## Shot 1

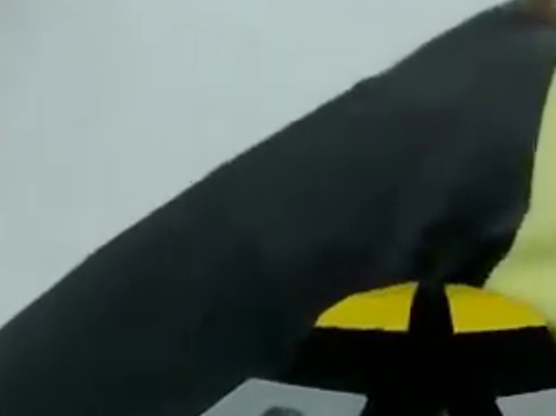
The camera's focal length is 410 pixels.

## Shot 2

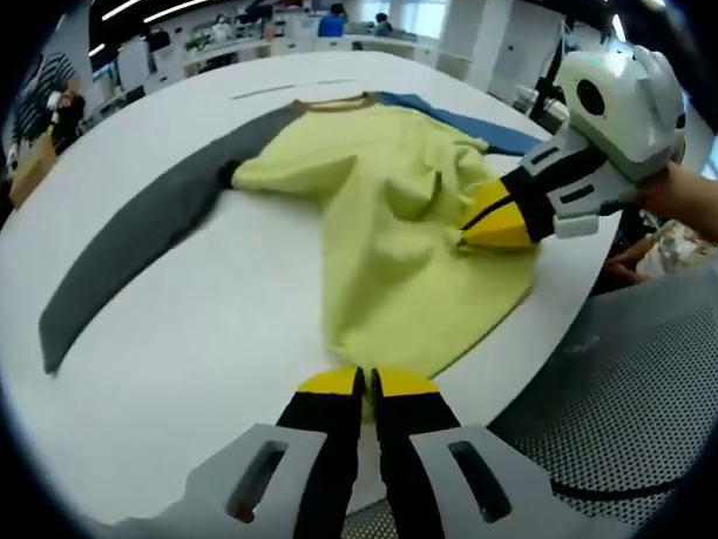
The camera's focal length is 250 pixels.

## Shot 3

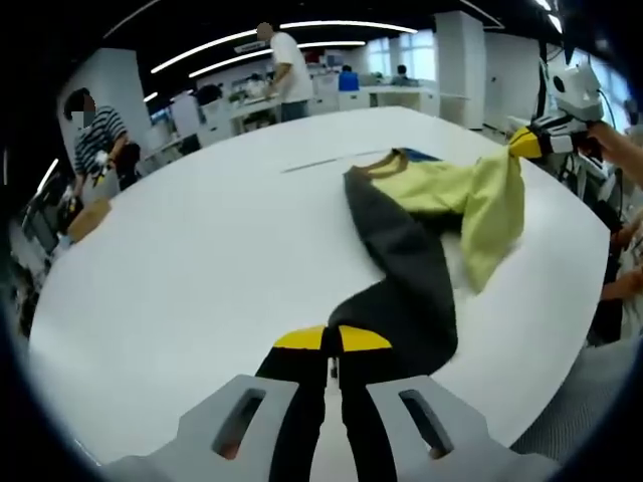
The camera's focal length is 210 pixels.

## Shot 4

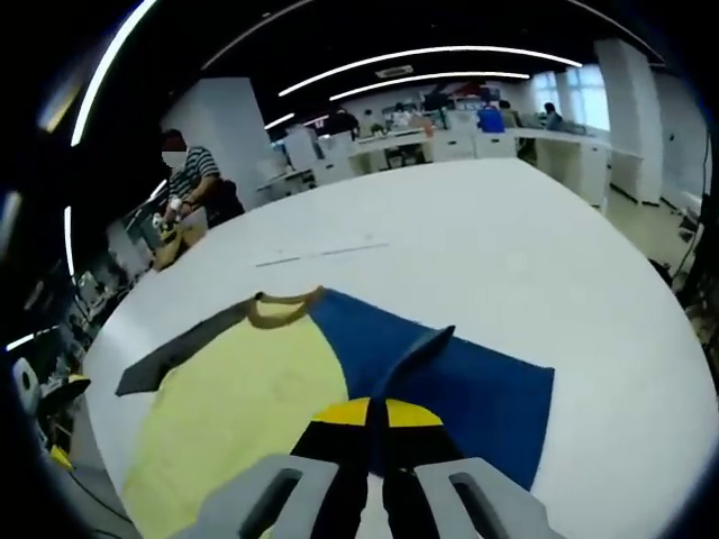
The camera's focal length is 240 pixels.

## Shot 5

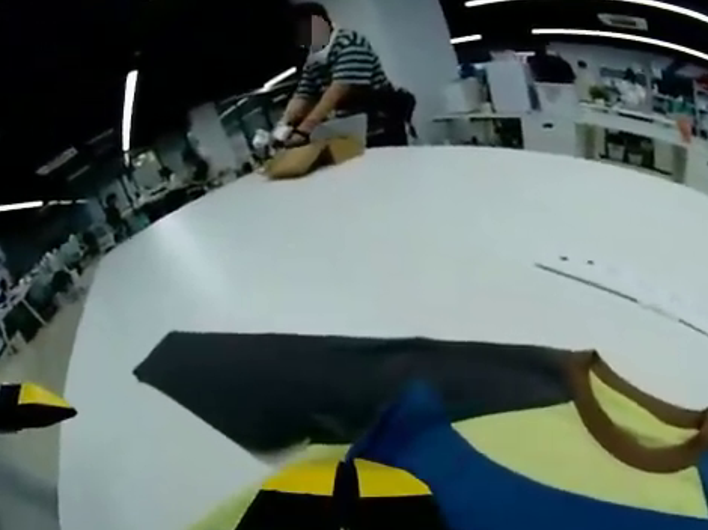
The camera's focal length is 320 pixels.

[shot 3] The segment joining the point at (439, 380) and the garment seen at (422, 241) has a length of 5.5in.
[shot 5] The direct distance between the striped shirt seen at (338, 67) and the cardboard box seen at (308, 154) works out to 20.7in.
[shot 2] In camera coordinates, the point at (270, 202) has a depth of 7.3in.
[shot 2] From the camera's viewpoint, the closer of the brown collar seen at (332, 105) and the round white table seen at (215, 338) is the round white table.
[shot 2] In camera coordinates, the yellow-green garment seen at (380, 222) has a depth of 5.7in.
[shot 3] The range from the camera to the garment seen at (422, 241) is 8.2in.
